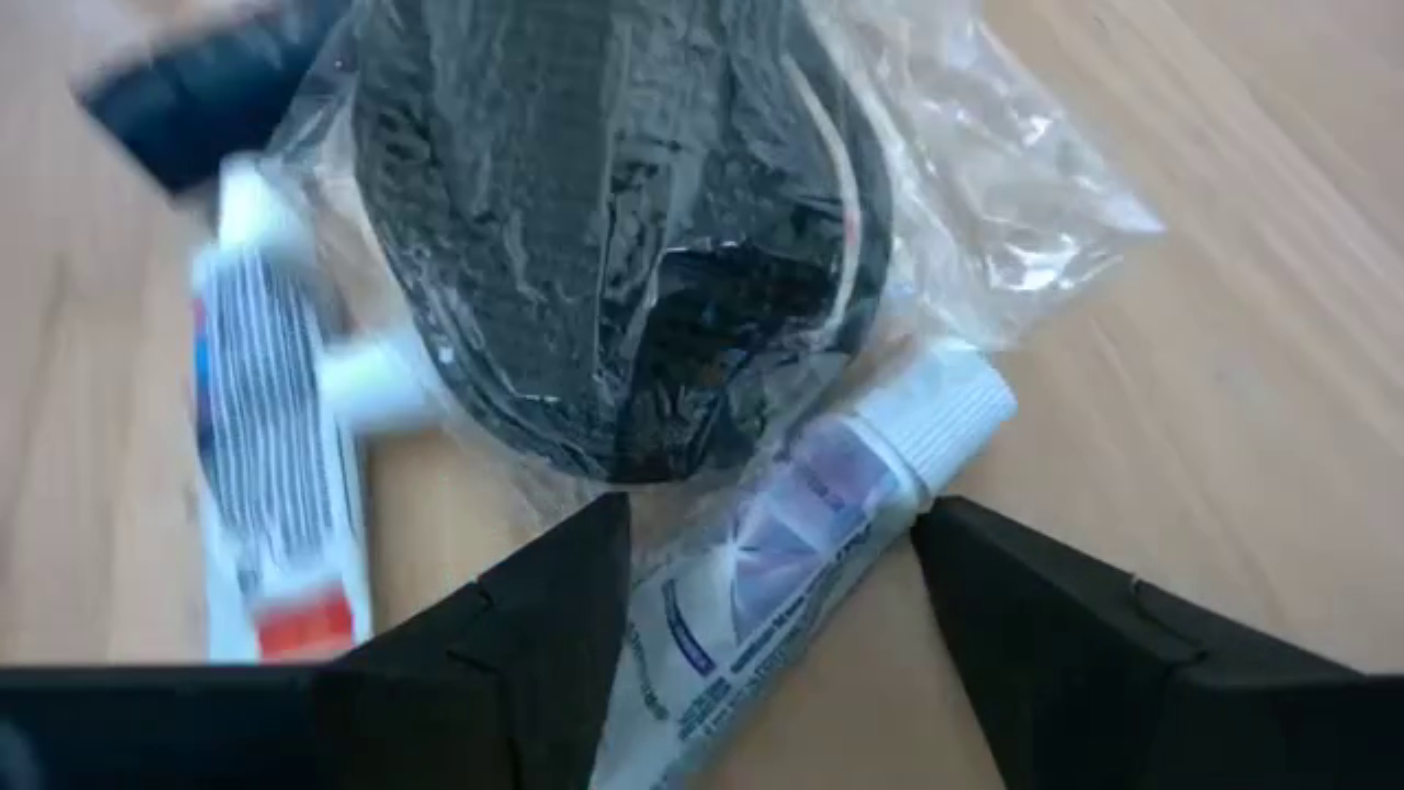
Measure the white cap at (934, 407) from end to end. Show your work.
Physical size ≈ 1.6 cm
Edge pixels: (895, 367), (977, 450)
Apparent size = √((977 − 895)² + (450 − 367)²) = 117 px
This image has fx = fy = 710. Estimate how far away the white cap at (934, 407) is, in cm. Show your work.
Distance from the camera = focal length × physical size ÷ apparent size = 710 × 1.6 ÷ 117 = 9.7 cm
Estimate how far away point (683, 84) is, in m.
0.102
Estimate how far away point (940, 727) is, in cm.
9.3
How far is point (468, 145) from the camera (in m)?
0.104
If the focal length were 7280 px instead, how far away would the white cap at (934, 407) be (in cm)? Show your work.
Distance from the camera = focal length × physical size ÷ apparent size = 7280 × 1.6 ÷ 117 = 99.6 cm
